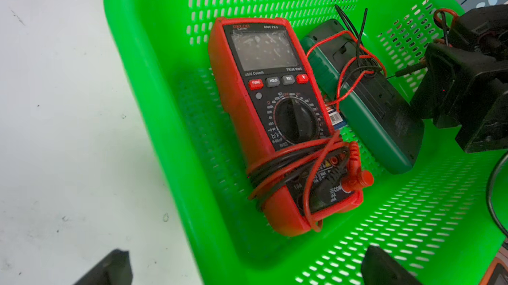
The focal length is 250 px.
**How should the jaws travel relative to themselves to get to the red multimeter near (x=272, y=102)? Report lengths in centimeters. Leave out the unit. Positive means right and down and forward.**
[1.9, -1.4, 11.2]

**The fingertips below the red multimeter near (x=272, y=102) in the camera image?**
yes

